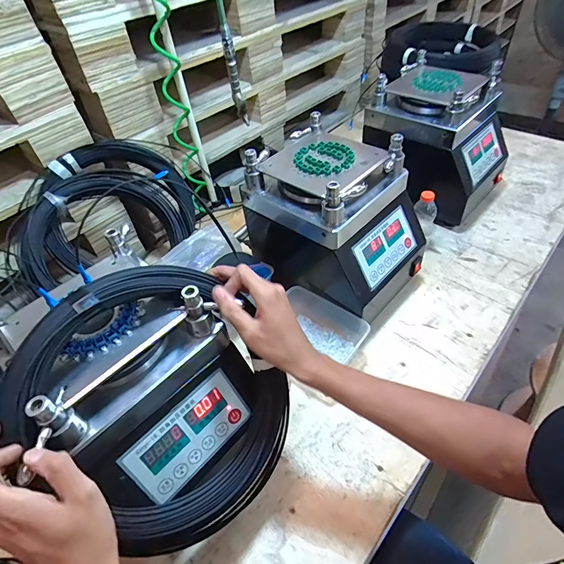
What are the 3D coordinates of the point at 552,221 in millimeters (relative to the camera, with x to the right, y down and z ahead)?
(648, -146, 895)

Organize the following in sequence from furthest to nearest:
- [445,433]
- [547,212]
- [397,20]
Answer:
[397,20]
[547,212]
[445,433]

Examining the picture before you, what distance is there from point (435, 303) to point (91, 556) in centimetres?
67.4

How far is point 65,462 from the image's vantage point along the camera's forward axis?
0.317 metres

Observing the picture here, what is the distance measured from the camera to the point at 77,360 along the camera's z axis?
404 millimetres

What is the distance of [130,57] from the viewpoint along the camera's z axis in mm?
805

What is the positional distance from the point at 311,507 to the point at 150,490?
0.749ft

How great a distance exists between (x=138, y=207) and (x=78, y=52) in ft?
1.237

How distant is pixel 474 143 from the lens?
0.843m

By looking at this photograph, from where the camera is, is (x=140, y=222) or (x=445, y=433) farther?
(x=140, y=222)

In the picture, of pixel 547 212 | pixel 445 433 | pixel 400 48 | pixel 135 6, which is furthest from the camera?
pixel 400 48

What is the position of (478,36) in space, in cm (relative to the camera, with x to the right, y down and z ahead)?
(57.8, -72.2, 109.7)

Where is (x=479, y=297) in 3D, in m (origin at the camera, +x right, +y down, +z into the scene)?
(0.402, 0.031, 0.757)

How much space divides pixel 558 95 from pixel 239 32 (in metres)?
1.498

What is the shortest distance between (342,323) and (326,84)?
42.05 inches

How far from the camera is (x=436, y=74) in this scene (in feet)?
2.725

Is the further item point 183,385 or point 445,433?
point 183,385

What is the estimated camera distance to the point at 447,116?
29.67 inches

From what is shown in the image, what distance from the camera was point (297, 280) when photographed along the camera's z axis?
75.3cm

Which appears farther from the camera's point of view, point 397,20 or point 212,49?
point 397,20

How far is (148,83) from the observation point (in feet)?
2.820

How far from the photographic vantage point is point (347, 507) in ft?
1.715

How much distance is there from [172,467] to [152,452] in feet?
0.110
